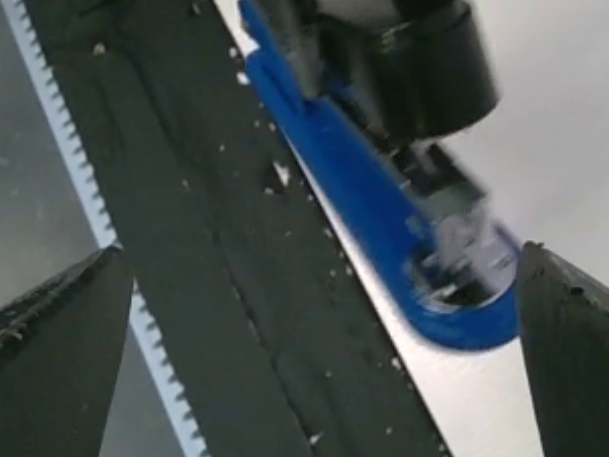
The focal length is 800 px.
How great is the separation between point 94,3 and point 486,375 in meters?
0.330

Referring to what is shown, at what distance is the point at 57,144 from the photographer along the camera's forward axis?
501 mm

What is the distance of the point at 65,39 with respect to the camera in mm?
510

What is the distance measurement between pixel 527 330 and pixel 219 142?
1.116 ft

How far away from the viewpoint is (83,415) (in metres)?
0.125

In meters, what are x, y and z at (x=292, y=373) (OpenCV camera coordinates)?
(-0.006, 0.076, 0.429)

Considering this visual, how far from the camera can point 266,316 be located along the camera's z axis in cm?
43.8

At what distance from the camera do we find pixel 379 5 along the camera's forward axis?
6.80 inches

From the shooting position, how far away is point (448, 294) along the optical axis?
196mm

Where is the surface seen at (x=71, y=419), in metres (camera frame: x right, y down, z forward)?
(-0.033, 0.027, 0.118)

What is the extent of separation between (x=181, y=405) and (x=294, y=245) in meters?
0.108

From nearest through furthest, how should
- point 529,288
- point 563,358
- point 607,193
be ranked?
point 563,358 → point 529,288 → point 607,193

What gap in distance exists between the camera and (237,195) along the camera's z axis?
0.454m

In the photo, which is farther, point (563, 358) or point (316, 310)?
point (316, 310)

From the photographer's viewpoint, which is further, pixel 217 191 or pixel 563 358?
pixel 217 191

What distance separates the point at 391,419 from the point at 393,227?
0.734 feet

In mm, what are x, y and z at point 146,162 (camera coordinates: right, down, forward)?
(-94, -40, 476)

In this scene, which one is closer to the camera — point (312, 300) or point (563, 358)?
point (563, 358)

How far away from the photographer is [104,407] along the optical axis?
138 millimetres

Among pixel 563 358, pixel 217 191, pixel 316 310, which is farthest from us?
pixel 217 191

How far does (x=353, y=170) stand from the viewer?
0.224 meters

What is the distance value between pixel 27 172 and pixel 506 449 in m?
0.329

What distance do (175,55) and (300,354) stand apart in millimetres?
196
